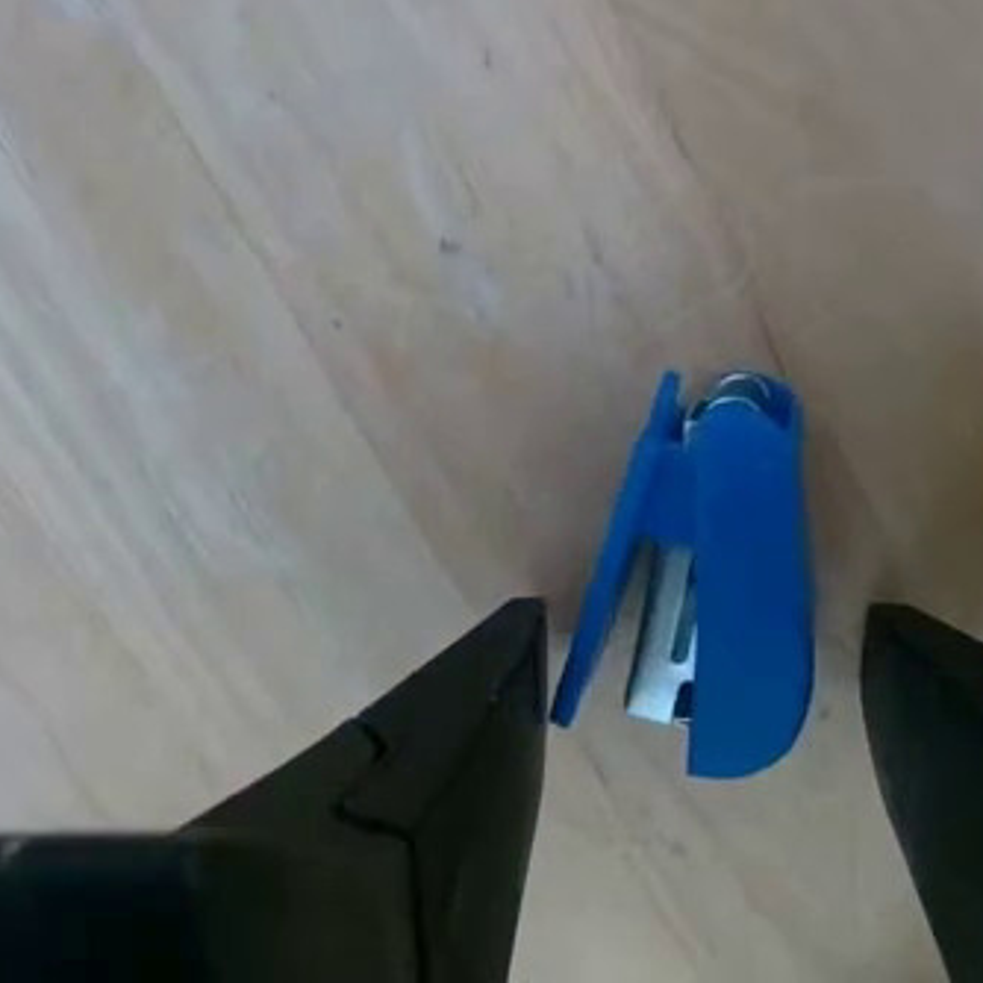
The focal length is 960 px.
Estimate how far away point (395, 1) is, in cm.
9.5
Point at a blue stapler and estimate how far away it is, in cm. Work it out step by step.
Location: (710, 501)
Opposite edges: (675, 721), (773, 382)
Apparent size = √((773 − 675)² + (721 − 382)²) = 353 px
Actual size ≈ 3.7 cm
Depth = focal length × actual size ÷ apparent size = 960 × 3.7 ÷ 353 = 10.1 cm
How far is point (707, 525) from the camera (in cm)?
9.3
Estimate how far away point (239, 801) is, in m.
0.064
